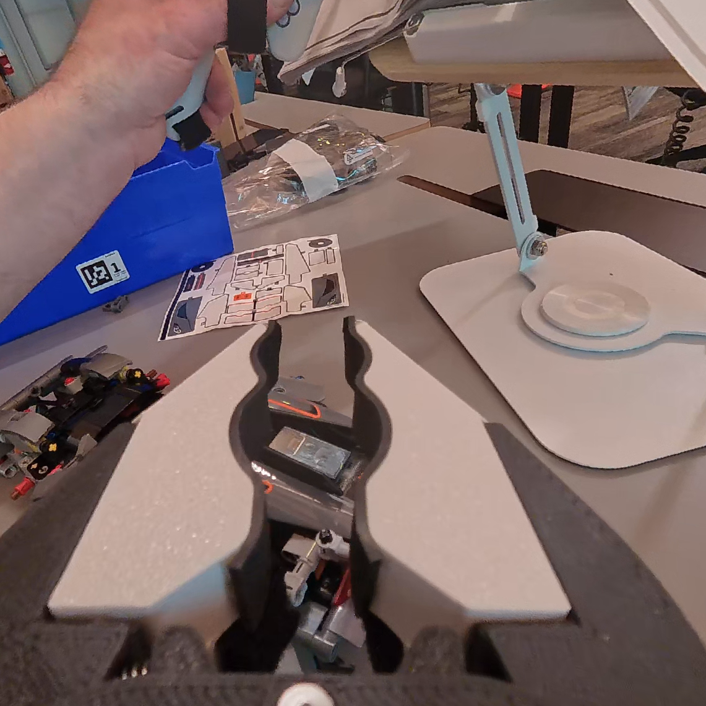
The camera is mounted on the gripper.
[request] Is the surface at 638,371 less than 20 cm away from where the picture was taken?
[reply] nope
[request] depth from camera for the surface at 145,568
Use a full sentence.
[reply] Seen from the camera, the surface at 145,568 lies at a depth of 6.4 cm.
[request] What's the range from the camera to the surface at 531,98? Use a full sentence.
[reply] Relative to the camera, the surface at 531,98 sits at a depth of 245.4 cm.
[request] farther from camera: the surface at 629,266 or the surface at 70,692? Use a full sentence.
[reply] When the surface at 629,266 and the surface at 70,692 are compared by camera distance, the farther is the surface at 629,266.
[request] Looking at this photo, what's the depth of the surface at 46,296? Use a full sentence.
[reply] The z-distance from the camera to the surface at 46,296 is 43.6 cm.
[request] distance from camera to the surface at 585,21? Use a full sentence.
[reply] The picture puts the surface at 585,21 at a depth of 21.2 cm.
